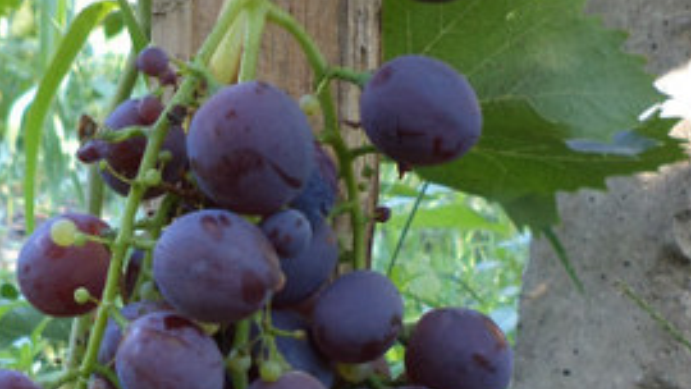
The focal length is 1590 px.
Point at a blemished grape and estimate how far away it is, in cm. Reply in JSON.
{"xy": [252, 149], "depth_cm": 28.0}
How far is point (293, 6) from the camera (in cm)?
35.9
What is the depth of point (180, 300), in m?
0.282
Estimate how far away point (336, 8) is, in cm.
36.3
